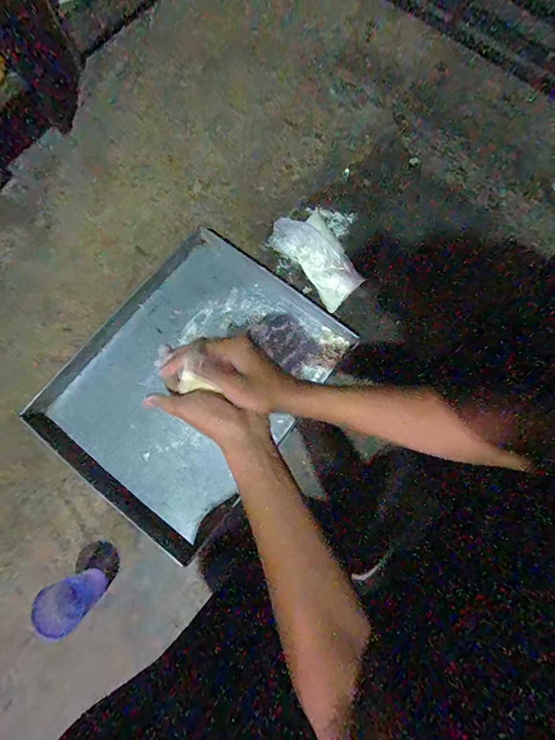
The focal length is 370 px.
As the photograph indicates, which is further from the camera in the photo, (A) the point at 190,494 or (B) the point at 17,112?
(B) the point at 17,112

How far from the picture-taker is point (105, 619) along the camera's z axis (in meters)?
0.634

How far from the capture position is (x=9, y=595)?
2.145 ft

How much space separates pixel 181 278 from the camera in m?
0.795

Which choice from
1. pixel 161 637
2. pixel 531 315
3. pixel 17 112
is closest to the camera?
pixel 531 315

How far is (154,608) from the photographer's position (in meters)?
0.650

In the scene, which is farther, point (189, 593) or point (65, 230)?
point (65, 230)

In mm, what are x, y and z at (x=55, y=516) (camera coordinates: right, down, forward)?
(-413, 273, 690)

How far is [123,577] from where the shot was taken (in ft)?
2.158

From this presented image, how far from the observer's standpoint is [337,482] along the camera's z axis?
39.9cm

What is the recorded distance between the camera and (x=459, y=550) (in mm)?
360

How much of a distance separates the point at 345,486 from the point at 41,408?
1.960 ft

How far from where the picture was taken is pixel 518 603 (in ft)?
1.076

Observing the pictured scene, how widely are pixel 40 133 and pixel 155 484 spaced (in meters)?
0.782

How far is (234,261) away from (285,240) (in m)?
0.117

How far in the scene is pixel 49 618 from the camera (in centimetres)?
59.0

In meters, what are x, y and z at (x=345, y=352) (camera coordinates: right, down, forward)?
(0.135, -0.035, 0.737)

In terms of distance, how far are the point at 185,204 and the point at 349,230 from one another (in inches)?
15.03

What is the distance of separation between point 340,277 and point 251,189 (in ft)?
1.094

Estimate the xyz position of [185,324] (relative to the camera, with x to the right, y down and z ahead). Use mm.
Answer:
(-192, -94, 773)

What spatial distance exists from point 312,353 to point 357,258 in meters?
0.253

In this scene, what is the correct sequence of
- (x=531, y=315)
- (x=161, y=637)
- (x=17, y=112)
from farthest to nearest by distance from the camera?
(x=17, y=112), (x=161, y=637), (x=531, y=315)

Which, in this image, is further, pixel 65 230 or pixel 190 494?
pixel 65 230
